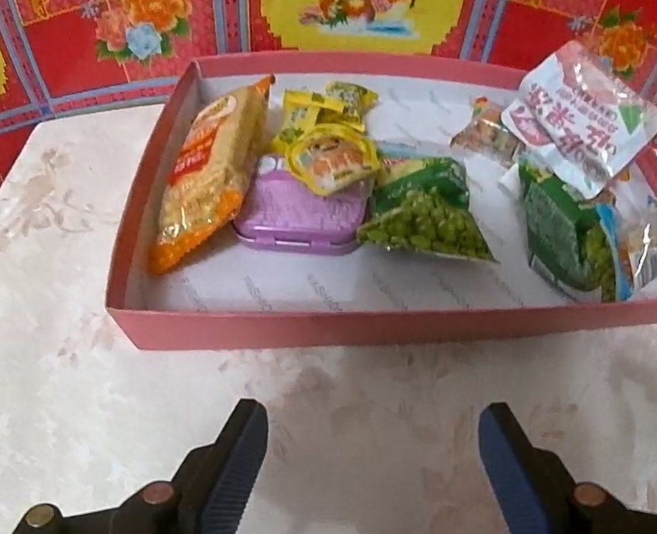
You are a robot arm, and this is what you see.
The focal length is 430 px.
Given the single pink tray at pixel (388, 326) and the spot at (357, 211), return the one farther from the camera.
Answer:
Of the single pink tray at pixel (388, 326) and the spot at (357, 211), the one with the larger depth is the spot at (357, 211).
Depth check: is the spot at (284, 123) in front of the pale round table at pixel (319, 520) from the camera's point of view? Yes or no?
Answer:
no
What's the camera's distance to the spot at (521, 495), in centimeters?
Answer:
In this image, the depth of the spot at (521, 495) is roughly 7.4 centimeters.
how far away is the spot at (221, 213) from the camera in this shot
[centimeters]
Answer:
From where the picture was taken, the spot at (221, 213) is about 16.1 centimeters away.
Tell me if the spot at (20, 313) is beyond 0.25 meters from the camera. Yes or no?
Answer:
no
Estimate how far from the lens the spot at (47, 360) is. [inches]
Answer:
The spot at (47, 360) sits 5.9 inches from the camera.
